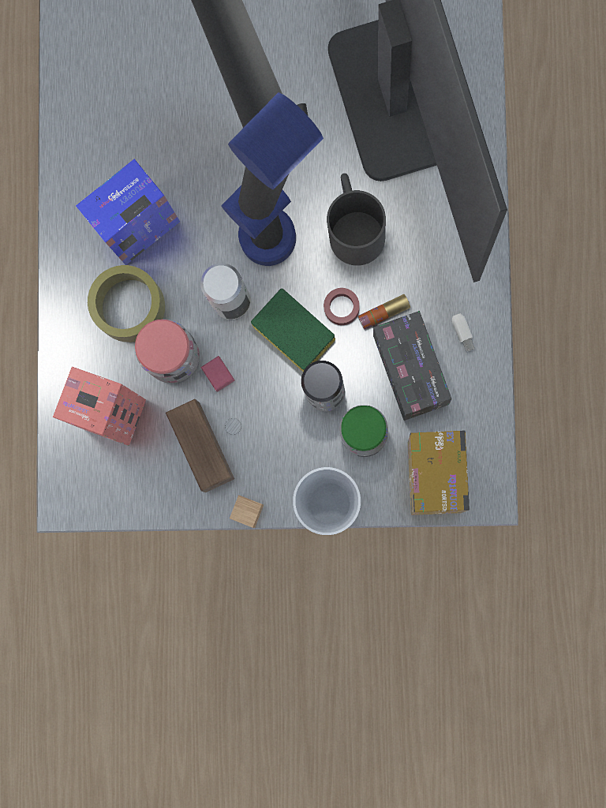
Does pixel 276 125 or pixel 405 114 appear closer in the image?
pixel 276 125

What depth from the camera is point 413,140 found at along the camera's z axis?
191.3 cm

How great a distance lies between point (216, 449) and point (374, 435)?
0.699 feet

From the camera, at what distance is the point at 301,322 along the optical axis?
1867 mm

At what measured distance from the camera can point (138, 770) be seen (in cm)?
253.7

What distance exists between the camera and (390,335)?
1817mm

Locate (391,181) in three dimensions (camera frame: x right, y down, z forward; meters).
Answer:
(0.122, -0.305, 1.919)

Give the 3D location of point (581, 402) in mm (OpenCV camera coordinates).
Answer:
(512, -2, 2562)

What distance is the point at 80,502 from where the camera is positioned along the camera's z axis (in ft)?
6.222

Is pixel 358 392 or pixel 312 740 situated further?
pixel 312 740

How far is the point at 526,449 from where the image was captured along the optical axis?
2559 mm

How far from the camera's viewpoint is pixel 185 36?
1.955 m

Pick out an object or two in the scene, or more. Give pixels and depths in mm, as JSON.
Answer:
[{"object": "can", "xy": [226, 291], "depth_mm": 1779}]

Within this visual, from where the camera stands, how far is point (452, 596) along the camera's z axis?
2539 millimetres

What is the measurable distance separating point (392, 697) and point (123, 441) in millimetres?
920

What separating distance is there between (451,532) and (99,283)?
3.128 ft

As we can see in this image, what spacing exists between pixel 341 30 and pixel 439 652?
1152 millimetres

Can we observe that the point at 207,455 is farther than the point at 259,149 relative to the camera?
Yes
